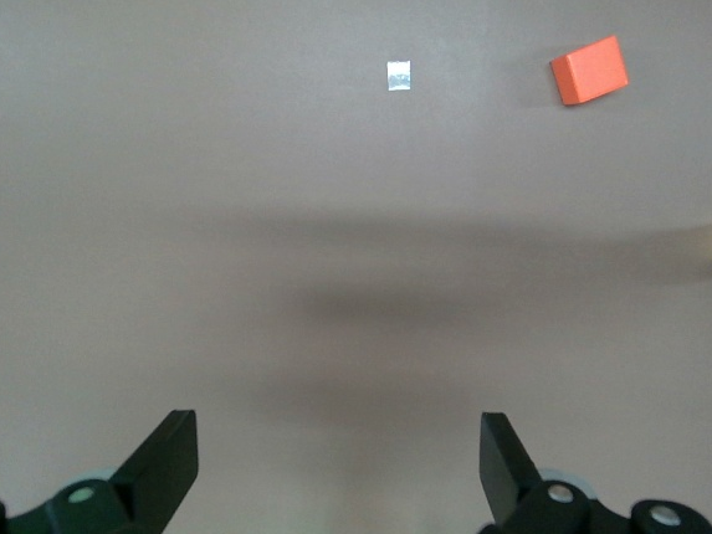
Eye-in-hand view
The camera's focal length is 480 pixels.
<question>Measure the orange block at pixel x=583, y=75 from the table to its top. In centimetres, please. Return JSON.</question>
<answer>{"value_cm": 5}</answer>
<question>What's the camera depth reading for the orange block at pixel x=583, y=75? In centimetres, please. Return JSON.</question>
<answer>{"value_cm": 47}</answer>
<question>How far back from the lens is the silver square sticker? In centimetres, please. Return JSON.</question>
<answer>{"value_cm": 52}</answer>
